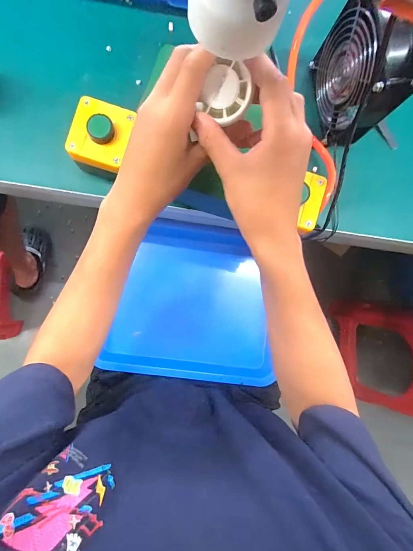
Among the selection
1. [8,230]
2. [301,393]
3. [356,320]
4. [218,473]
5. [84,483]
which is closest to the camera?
[84,483]

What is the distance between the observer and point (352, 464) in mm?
280

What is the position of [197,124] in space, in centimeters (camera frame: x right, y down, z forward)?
(-0.9, -12.7, 25.7)

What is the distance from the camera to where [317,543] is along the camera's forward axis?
225mm

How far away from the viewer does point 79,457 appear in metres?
0.256

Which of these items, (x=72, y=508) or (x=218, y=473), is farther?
(x=218, y=473)

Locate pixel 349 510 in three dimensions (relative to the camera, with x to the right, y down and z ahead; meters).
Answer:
(0.112, 0.188, 0.238)

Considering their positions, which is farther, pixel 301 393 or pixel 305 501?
pixel 301 393

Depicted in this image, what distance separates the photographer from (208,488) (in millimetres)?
281

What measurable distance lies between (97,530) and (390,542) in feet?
0.697

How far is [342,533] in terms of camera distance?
0.225 metres

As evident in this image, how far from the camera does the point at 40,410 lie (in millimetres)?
275

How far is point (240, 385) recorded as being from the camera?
1.624 feet

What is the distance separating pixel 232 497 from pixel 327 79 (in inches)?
18.86

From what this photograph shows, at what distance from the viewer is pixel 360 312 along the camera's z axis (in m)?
0.937

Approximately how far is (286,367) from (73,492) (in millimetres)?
245

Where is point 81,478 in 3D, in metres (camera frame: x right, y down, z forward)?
(-0.108, 0.174, 0.240)

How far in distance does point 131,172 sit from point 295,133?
14.2 cm

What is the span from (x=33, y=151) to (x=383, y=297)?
931 mm

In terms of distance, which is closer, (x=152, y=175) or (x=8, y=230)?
(x=152, y=175)

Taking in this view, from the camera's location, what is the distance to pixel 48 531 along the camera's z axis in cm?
19.4

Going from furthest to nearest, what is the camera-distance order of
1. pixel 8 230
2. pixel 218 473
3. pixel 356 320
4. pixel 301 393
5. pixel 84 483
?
pixel 356 320 > pixel 8 230 > pixel 301 393 > pixel 218 473 > pixel 84 483

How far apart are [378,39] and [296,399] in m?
0.381
